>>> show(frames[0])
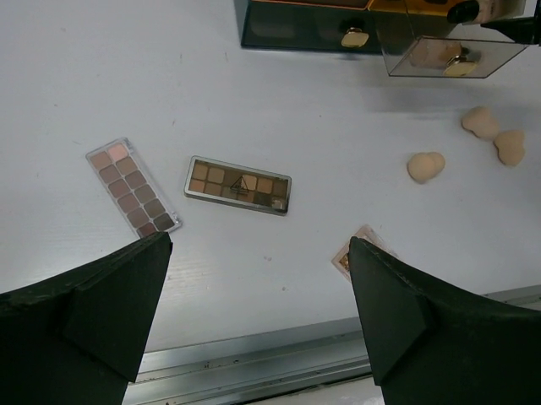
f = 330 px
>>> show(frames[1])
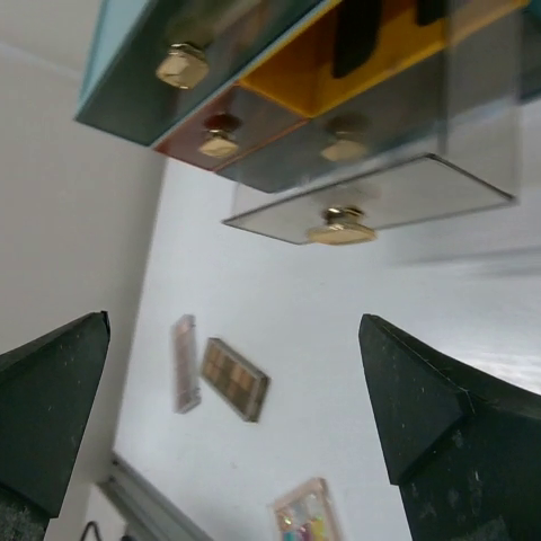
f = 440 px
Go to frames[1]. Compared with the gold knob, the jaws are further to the right in the image.
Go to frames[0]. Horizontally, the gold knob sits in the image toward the right.
